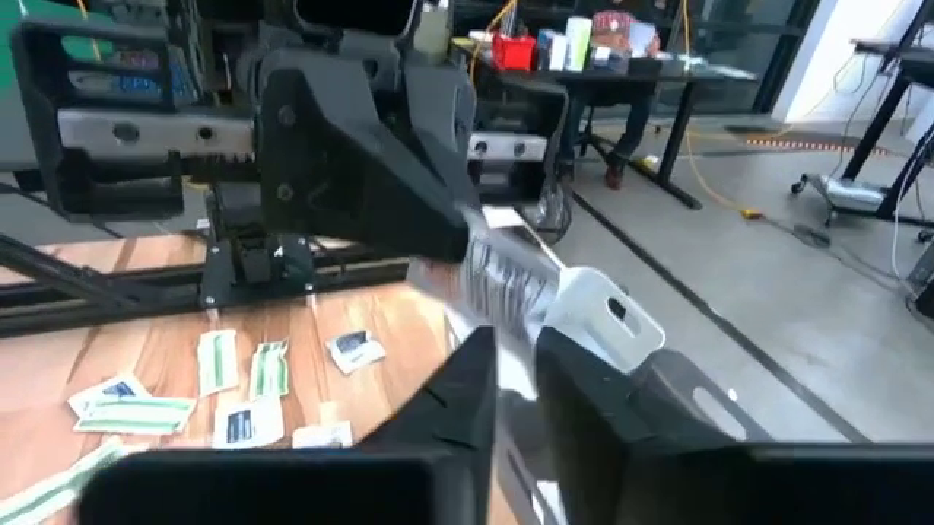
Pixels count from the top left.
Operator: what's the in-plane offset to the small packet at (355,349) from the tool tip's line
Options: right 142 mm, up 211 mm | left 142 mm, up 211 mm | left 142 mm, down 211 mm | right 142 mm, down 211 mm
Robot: left 142 mm, down 211 mm
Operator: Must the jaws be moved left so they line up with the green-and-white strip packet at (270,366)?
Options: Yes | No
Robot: Yes
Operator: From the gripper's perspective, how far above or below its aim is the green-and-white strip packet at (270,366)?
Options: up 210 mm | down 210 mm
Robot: down 210 mm
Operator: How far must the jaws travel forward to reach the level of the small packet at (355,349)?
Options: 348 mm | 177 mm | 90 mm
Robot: 348 mm
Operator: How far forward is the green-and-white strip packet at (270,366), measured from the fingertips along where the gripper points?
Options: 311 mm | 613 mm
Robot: 311 mm
